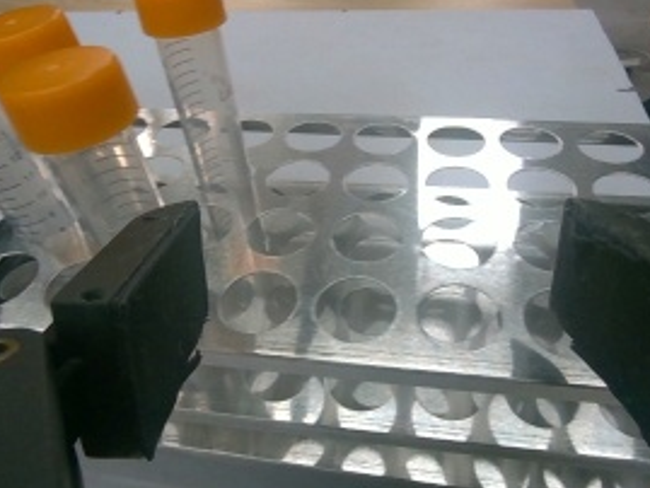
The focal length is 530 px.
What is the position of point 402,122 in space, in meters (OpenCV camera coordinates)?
(0.026, -0.041, 0.177)

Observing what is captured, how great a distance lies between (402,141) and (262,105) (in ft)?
0.591

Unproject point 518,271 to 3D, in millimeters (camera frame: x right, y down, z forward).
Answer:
(46, 7, 123)

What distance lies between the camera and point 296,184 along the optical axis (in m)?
0.155

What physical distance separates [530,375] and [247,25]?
39.5cm

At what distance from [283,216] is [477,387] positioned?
68mm

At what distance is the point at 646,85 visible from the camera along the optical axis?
5.093 ft

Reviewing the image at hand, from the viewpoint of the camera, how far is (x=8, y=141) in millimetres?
131

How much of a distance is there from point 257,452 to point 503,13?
38.0cm

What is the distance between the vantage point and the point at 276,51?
15.20 inches

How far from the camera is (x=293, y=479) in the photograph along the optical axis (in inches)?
6.61

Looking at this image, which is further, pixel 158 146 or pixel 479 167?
pixel 158 146

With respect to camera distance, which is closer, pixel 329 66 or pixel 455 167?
pixel 455 167

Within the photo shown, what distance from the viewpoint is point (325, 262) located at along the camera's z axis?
13.1cm

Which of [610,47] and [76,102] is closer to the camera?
[76,102]

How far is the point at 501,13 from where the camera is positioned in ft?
1.335

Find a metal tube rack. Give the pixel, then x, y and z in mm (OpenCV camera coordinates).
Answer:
(508, 192), at (51, -15, 145)

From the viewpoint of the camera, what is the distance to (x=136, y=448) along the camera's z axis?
0.246 ft
